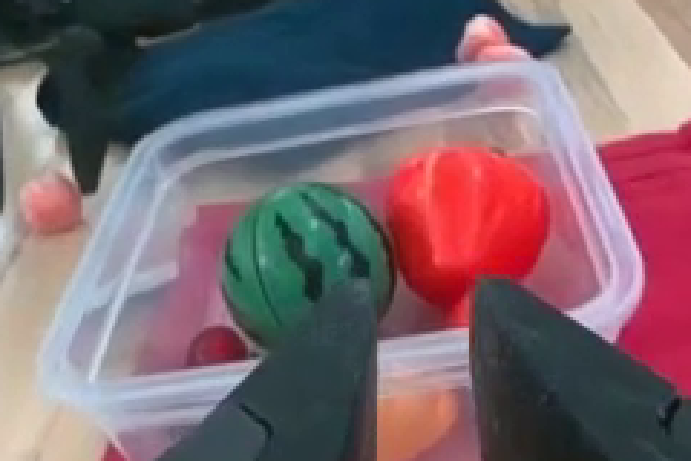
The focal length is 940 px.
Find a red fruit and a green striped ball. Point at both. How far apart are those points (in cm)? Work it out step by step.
Red fruit: at (467, 217), depth: about 32.3 cm
Green striped ball: at (309, 252), depth: about 30.9 cm
Difference in the image plane: about 5.5 cm
Depth difference = 32.3 - 30.9 = 1.4 cm
Total distance = sqrt(difference in the image plane^2 + depth difference^2) = sqrt(5.5^2 + 1.4^2) = 5.7 cm
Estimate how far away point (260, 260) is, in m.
0.313
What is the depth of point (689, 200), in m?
0.364
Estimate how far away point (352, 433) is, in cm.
7.0
